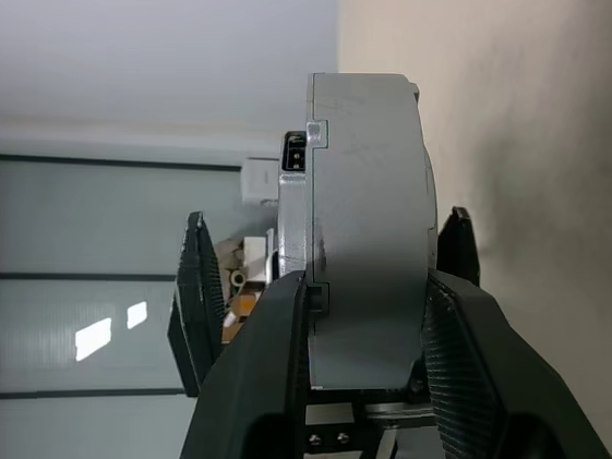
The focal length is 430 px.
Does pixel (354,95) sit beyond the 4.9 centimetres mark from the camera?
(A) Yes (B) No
A
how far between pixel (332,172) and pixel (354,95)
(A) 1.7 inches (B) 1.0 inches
B
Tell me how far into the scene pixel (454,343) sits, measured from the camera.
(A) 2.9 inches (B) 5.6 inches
A
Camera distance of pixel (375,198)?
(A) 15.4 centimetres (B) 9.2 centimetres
B
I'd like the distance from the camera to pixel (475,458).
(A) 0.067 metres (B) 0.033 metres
A
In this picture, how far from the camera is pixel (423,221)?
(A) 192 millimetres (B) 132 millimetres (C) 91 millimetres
C
